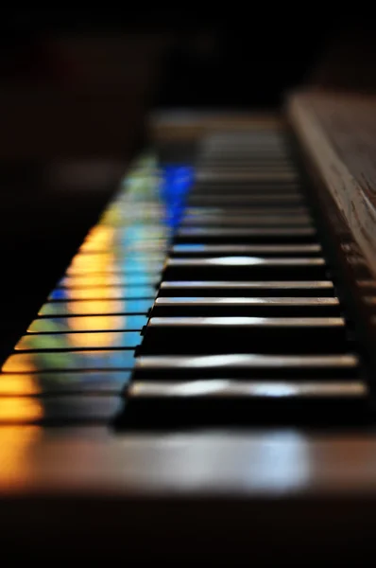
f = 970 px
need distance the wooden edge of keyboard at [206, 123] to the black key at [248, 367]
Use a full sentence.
The estimated distance from the black key at [248, 367] to the wooden edge of keyboard at [206, 123] is 596 millimeters.
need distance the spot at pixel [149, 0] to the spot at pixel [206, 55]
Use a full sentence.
The estimated distance from the spot at pixel [206, 55] to the spot at pixel [149, 0] is 83 millimeters.
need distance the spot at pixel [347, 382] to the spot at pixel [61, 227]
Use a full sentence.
The estimated distance from the spot at pixel [61, 227] to the spot at pixel [347, 382] is 401 millimeters.
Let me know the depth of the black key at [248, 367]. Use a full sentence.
The scene depth at the black key at [248, 367] is 409 millimeters.
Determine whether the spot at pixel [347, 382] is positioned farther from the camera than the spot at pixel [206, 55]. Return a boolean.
false
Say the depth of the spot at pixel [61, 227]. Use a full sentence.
As far as I can tell, the spot at pixel [61, 227] is 752 millimeters from the camera.
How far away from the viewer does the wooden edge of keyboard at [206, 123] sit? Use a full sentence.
The wooden edge of keyboard at [206, 123] is at a depth of 972 millimeters.
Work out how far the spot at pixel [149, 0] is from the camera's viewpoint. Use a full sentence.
Looking through the camera, the spot at pixel [149, 0] is about 1029 millimeters away.
